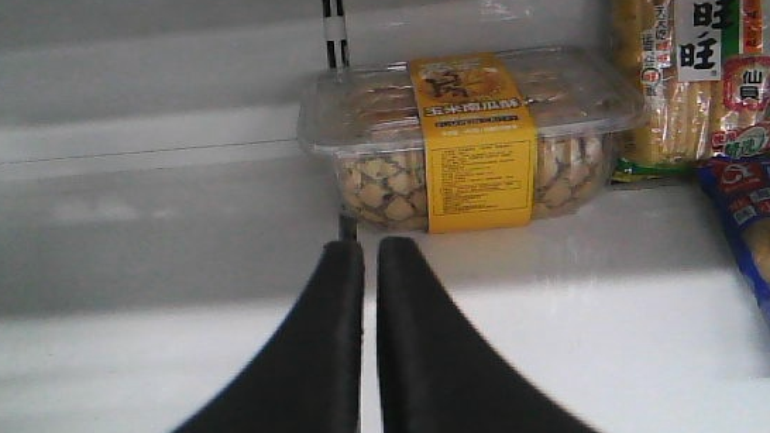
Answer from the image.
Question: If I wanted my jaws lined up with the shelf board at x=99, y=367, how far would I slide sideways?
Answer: 15.7cm to the left

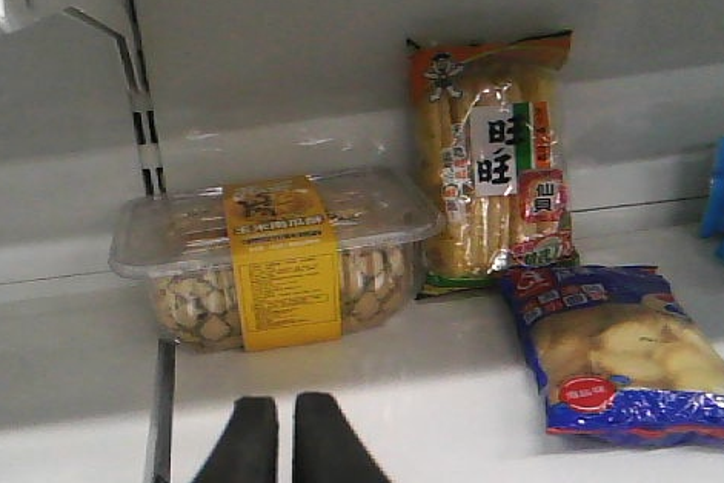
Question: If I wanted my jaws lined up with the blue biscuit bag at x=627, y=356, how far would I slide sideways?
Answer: 20.5cm to the right

